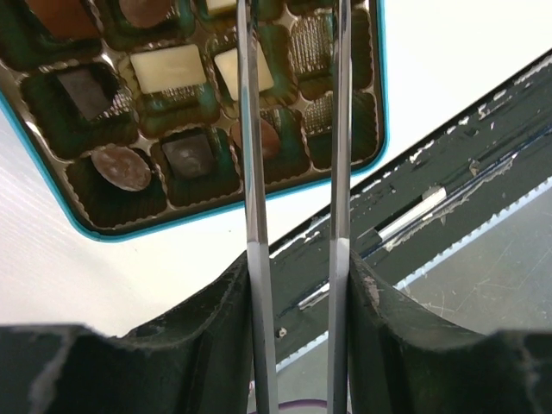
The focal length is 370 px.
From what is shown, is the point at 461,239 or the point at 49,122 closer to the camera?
the point at 49,122

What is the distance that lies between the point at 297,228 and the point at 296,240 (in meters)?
0.010

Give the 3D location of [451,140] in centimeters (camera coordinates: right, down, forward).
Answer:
(14.4, -5.5, 29.5)

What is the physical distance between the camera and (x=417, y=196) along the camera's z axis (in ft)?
1.034

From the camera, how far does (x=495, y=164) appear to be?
12.36 inches

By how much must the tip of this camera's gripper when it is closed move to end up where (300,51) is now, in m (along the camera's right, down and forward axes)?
(0.004, -0.105, 0.056)

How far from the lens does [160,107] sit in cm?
21.6

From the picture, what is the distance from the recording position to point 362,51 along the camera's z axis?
19.8 cm

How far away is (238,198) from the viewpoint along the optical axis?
22.1cm

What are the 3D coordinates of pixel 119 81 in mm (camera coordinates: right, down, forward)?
(-82, -66, 203)

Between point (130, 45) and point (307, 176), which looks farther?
point (307, 176)

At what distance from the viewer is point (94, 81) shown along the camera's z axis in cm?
20.0

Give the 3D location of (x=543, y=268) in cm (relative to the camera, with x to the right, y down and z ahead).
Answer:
(30.7, 7.1, 40.2)

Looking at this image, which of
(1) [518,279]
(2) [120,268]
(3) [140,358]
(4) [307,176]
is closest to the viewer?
(3) [140,358]

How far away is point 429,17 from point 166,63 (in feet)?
0.571

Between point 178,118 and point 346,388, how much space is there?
0.540 ft

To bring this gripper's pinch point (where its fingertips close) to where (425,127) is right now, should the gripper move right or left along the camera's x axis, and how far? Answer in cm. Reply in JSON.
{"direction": "right", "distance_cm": 10.8}

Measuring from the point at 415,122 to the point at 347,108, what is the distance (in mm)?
182

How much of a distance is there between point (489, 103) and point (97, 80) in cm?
27.7

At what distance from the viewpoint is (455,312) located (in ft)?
1.331

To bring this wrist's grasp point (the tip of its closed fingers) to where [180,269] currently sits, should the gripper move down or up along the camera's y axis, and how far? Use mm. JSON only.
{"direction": "down", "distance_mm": 31}

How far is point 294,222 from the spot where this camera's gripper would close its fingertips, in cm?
15.6

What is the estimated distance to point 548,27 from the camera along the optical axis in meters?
0.264

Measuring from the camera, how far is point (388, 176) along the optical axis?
0.300m

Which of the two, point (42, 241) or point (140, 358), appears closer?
point (140, 358)

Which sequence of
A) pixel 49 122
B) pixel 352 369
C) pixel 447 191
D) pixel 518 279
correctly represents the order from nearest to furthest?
pixel 352 369, pixel 49 122, pixel 447 191, pixel 518 279

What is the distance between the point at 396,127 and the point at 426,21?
0.244 feet
